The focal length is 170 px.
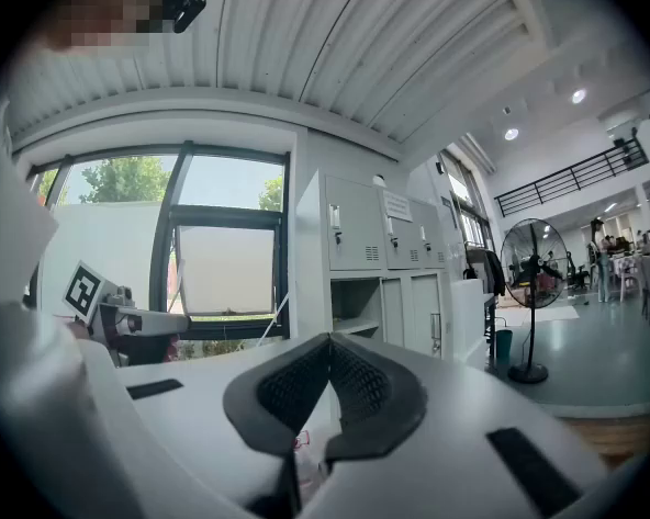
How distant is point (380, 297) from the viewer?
0.731 m

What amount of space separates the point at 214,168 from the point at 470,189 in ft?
19.979

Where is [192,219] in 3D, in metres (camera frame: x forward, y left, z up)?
(1.065, 1.012, 0.293)

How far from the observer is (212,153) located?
120.0 cm

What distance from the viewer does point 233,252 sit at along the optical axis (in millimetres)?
1244

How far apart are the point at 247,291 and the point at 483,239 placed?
17.654ft

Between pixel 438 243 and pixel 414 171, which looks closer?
pixel 438 243

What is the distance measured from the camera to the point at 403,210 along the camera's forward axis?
0.850 m

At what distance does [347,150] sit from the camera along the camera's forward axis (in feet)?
4.659

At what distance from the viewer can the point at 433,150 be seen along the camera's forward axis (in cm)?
137.6

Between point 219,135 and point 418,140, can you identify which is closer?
point 219,135

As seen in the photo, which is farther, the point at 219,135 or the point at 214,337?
the point at 219,135

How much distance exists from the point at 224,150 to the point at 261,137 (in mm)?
384

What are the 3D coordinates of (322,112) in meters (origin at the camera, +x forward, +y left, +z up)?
(1.220, 0.041, 1.356)

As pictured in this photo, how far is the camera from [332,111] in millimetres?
1269

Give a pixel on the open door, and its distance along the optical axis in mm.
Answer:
(429, 314), 532 mm

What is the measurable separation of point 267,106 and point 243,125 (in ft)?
0.816

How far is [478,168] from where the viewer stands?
12.595 ft
